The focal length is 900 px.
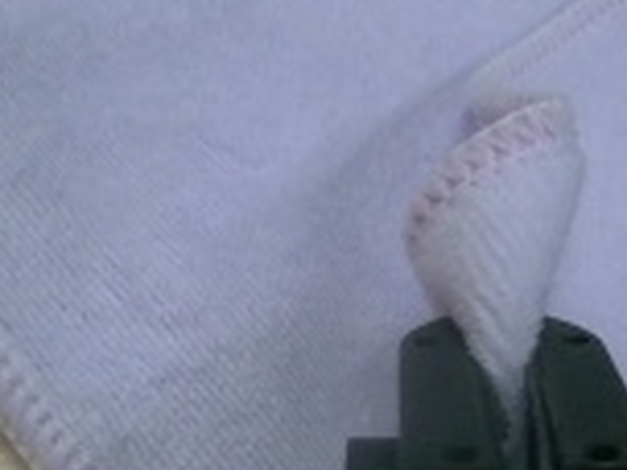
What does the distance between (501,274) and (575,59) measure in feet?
0.31

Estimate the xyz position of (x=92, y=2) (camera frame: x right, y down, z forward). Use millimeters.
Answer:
(-36, -38, 160)

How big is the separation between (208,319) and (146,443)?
0.073 feet

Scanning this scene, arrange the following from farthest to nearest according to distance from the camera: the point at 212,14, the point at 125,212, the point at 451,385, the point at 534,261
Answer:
the point at 212,14
the point at 125,212
the point at 534,261
the point at 451,385

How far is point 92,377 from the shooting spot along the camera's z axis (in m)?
0.12

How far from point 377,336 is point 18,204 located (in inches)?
2.24

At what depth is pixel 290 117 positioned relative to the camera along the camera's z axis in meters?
0.17

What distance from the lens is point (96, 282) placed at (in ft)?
0.44

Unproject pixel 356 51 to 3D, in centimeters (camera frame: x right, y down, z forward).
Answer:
(0.9, -3.5, 17.6)

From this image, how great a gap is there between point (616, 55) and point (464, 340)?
0.363ft

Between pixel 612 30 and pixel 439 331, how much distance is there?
0.378ft

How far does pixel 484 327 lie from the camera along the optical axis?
105 mm

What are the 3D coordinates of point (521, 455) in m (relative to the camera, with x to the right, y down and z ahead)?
(0.022, 0.023, 0.092)

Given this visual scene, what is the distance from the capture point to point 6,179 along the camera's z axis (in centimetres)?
13.7

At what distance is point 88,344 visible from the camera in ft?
0.42

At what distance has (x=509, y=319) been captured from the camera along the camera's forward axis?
105 mm

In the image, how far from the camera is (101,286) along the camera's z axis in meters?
0.13

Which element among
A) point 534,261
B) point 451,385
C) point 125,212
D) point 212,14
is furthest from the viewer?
point 212,14

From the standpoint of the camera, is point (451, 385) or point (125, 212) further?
point (125, 212)

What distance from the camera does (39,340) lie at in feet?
0.41

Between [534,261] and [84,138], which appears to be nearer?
[534,261]

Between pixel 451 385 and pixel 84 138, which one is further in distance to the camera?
pixel 84 138
